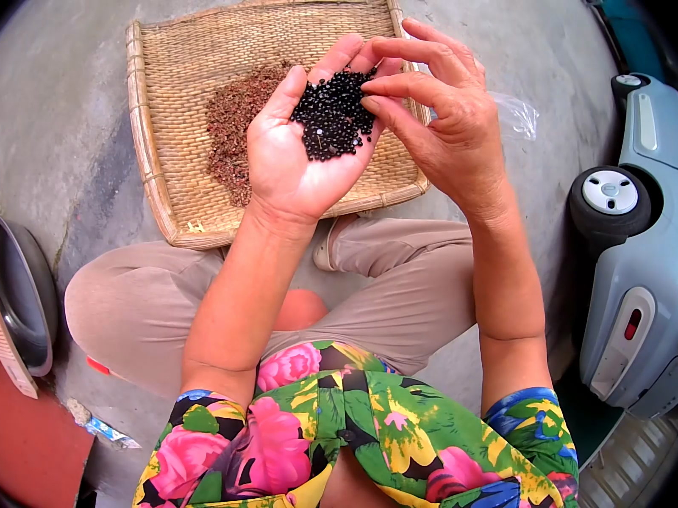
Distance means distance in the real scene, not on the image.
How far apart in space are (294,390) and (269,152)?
0.721 feet

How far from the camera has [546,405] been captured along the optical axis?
0.155 m

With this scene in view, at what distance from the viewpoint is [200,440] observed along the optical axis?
14.0 cm

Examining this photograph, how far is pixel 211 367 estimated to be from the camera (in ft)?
0.736

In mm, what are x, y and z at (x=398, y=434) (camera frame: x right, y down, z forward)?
(51, 147, 174)

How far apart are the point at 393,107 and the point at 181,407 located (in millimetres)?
287

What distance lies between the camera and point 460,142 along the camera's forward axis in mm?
127

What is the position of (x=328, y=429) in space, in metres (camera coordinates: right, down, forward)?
(-0.007, 0.143, 0.179)

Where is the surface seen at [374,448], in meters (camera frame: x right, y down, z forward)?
(0.030, 0.153, 0.163)

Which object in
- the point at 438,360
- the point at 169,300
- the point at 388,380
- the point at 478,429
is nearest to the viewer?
the point at 478,429

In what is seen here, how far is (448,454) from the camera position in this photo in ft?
0.499

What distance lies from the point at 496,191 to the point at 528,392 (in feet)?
0.624

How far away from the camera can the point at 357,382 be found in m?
0.240

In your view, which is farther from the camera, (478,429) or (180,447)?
(478,429)

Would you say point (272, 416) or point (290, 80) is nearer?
point (290, 80)

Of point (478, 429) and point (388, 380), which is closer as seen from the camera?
point (478, 429)

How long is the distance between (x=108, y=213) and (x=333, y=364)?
0.640 metres

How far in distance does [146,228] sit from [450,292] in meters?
0.633

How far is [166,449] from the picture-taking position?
0.123 metres

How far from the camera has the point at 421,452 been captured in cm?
15.3

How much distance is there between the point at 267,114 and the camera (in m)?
0.147

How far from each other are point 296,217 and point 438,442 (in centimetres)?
21.7

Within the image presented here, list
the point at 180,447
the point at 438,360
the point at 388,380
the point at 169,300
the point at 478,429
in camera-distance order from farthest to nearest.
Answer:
1. the point at 438,360
2. the point at 388,380
3. the point at 169,300
4. the point at 478,429
5. the point at 180,447
